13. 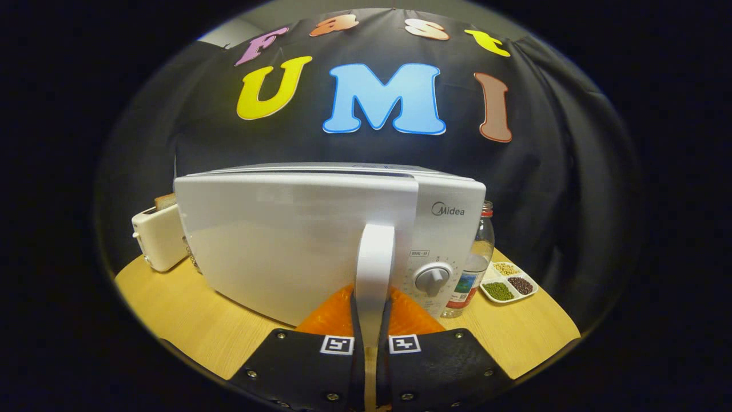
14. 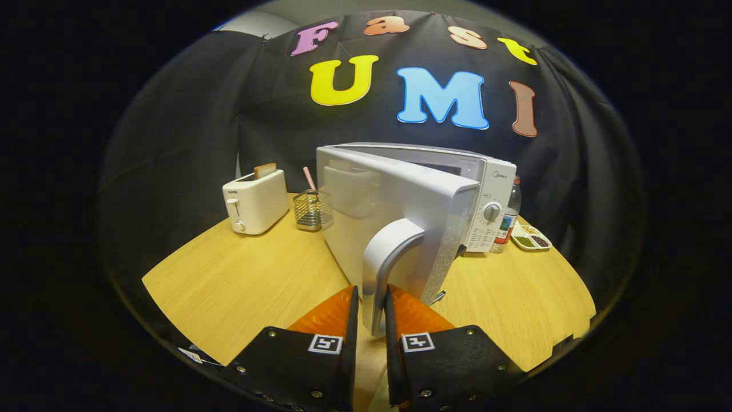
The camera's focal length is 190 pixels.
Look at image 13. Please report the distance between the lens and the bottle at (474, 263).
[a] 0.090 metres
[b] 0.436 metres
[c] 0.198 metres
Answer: [c] 0.198 metres
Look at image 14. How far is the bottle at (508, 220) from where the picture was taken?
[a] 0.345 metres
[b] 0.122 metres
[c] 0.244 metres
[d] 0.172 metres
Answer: [a] 0.345 metres
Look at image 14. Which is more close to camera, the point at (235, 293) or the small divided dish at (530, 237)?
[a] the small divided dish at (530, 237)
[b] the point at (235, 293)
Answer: [b] the point at (235, 293)
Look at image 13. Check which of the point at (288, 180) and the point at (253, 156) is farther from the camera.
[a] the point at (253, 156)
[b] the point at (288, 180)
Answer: [a] the point at (253, 156)
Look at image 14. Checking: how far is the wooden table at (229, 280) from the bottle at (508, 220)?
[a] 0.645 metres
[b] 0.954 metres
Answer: [a] 0.645 metres
